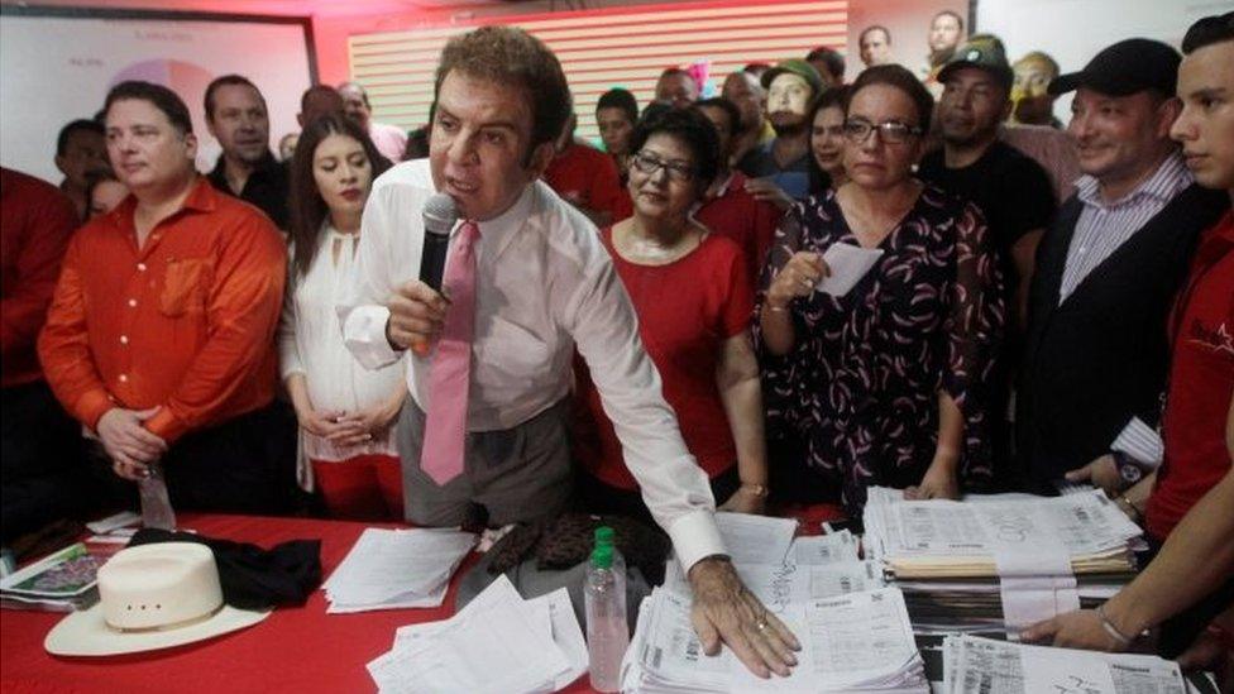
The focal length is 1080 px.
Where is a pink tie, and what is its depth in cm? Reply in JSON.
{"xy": [453, 363], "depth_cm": 171.0}
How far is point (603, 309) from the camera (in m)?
1.73
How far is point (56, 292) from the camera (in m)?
2.33
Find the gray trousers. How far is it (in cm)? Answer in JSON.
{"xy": [492, 472], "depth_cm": 194.3}
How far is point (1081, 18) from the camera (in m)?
1.94
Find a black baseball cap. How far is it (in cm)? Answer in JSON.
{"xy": [1125, 70], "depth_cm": 178.6}
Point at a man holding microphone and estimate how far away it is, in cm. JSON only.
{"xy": [522, 330], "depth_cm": 176.5}
